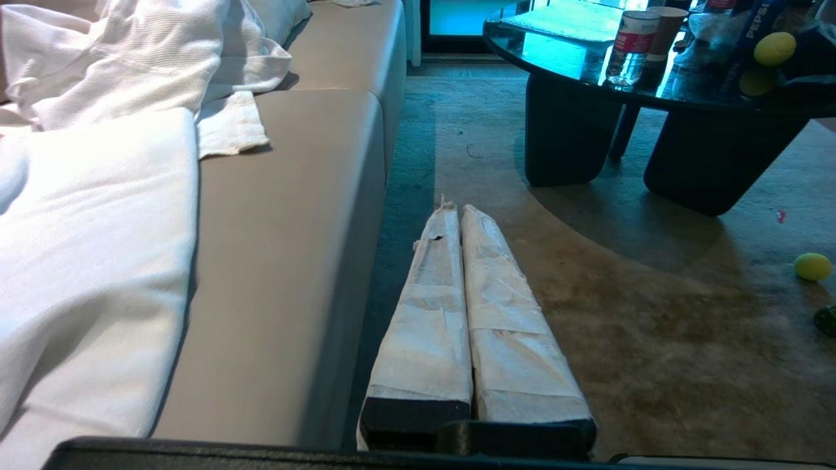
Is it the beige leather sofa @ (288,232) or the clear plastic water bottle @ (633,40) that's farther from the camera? The clear plastic water bottle.
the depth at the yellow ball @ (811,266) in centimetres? 101.8 centimetres.
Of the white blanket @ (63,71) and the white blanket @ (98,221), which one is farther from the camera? The white blanket @ (63,71).
